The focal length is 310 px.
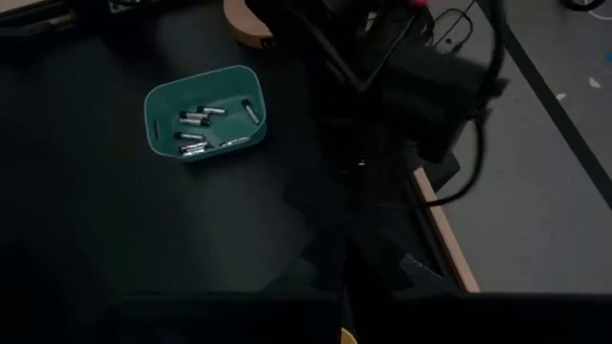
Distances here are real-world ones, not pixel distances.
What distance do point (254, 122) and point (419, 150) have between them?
11.46 inches

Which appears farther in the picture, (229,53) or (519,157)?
(519,157)

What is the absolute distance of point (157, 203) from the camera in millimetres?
435

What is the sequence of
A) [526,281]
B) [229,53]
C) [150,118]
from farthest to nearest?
1. [526,281]
2. [229,53]
3. [150,118]

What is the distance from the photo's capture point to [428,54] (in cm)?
19.6

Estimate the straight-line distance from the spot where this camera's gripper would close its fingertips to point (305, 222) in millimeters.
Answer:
316

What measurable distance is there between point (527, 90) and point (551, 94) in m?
0.103

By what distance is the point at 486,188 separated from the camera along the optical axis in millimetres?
1269

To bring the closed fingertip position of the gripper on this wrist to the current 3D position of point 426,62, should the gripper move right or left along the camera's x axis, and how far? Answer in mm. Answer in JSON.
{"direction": "right", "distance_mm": 62}

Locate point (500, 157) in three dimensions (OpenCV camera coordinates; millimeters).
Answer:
(804, -68, 1304)

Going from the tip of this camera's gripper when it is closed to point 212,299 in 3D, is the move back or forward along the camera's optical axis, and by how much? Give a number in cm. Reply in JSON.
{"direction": "back", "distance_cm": 7.3}

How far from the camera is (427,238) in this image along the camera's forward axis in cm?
39.7

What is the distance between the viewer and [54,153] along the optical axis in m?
0.461

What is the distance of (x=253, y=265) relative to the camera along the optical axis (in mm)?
407

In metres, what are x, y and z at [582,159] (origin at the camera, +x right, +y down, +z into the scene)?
(1.144, -0.060, 1.295)

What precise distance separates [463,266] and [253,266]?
266mm

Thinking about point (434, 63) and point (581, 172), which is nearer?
point (434, 63)

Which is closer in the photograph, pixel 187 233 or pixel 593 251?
pixel 187 233

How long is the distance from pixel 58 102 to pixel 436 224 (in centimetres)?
58.9

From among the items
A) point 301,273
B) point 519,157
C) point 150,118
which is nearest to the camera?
point 301,273

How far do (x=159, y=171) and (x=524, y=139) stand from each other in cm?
143.9

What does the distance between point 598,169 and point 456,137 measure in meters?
1.544

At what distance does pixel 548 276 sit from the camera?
3.844ft

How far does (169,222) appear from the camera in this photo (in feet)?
1.399

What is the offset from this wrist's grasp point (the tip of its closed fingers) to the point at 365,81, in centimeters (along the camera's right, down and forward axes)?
(2.6, -7.7, 9.0)

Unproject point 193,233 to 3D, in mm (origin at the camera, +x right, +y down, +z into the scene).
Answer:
(-155, 81, 421)

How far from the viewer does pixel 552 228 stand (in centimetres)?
122.0
